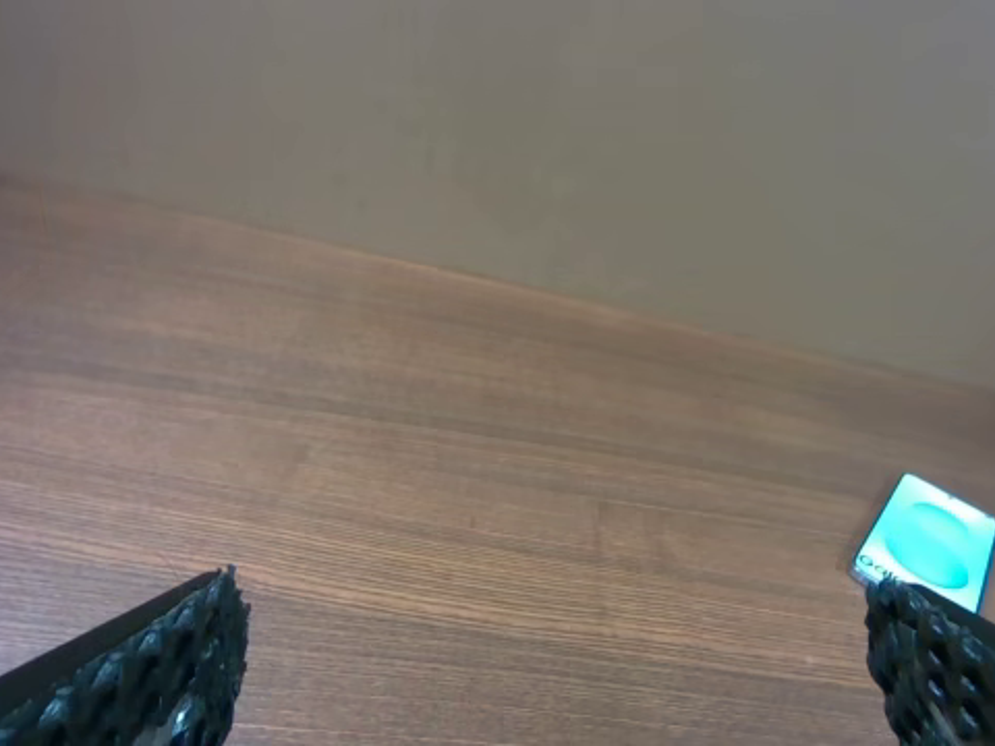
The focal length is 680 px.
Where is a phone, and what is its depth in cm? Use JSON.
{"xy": [931, 539], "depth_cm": 43.4}
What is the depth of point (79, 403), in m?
0.357
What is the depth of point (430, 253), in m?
0.622
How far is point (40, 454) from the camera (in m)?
0.320
